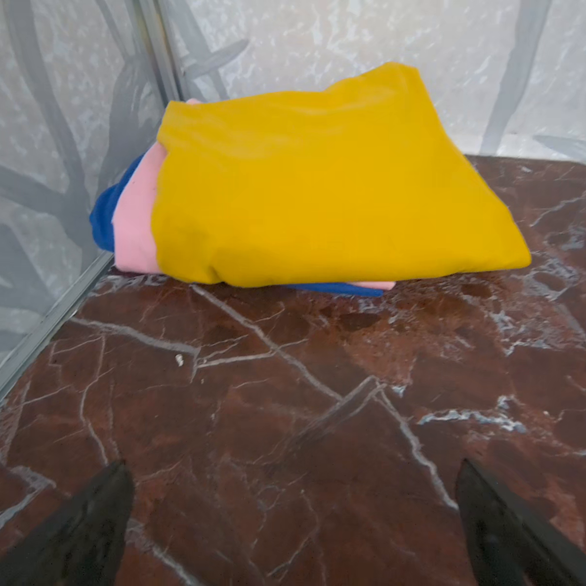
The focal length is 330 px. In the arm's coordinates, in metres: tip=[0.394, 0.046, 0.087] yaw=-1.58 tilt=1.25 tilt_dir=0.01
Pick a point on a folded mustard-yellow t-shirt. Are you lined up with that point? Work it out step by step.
Folded mustard-yellow t-shirt: at (324, 187)
Where the gripper would land if lowered straight down: (301, 541)
Gap right in the picture: about 0.022 m
Gap up in the picture: about 0.164 m
Picture right, in the arm's axes = (cos(yaw), sin(yaw)) = (cos(-1.58), sin(-1.58)) = (-0.009, -1.000)
Picture up, in the arm's axes = (-sin(yaw), cos(yaw)) = (1.000, -0.009)
Move = gap right * picture right + gap up * picture up = 0.022 * (-0.009, -1.000) + 0.164 * (1.000, -0.009) = (0.164, -0.023) m
Target = tip + move = (0.394, 0.046) + (0.164, -0.023) = (0.558, 0.023) m
Length of the move = sqrt(0.164^2 + (-0.023)^2) = 0.166 m
Lined up (within 0.02 m)? 0.166 >= 0.02, so no
